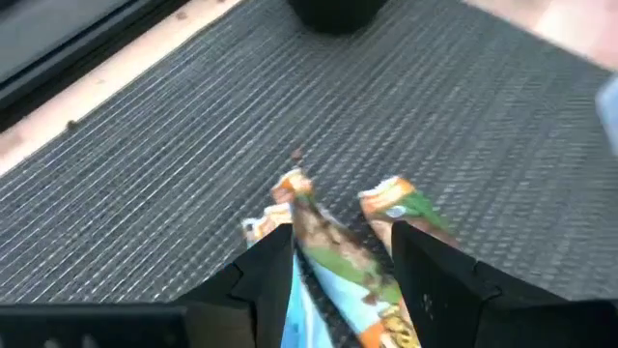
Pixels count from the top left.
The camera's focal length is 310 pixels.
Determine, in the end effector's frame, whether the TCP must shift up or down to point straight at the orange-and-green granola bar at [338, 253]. down
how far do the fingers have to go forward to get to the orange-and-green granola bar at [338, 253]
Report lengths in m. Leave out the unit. 0.041
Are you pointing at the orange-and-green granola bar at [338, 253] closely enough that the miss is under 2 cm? no
